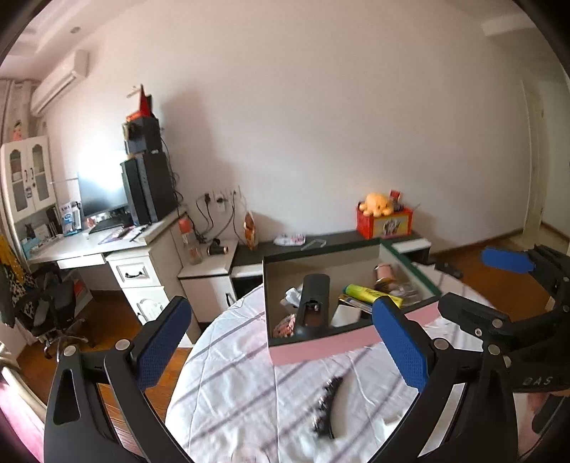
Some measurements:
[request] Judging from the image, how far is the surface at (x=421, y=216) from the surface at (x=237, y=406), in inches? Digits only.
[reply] 66.9
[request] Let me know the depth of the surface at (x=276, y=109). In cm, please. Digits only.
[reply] 115.2
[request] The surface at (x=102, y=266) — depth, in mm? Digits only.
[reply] 1506
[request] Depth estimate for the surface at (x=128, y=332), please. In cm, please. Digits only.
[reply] 119.9
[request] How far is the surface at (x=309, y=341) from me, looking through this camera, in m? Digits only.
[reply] 0.259
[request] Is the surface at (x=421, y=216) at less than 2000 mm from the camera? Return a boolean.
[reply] true
